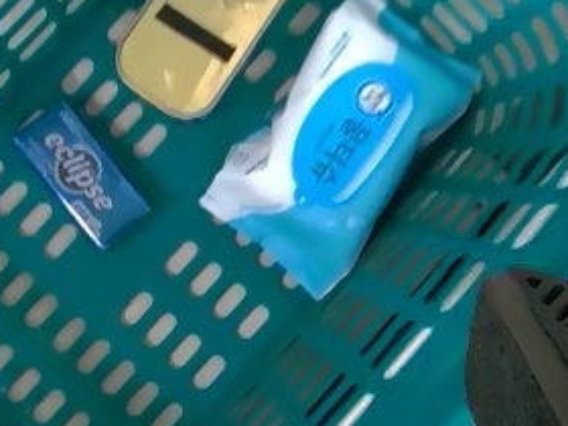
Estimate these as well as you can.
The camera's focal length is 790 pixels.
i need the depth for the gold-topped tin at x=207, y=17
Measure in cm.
39.6 centimeters

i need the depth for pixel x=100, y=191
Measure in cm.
41.5 centimeters

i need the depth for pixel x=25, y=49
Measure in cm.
39.6 centimeters

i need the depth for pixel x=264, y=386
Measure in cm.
40.1 centimeters

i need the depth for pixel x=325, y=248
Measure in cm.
40.4 centimeters

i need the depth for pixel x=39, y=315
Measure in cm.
43.3 centimeters

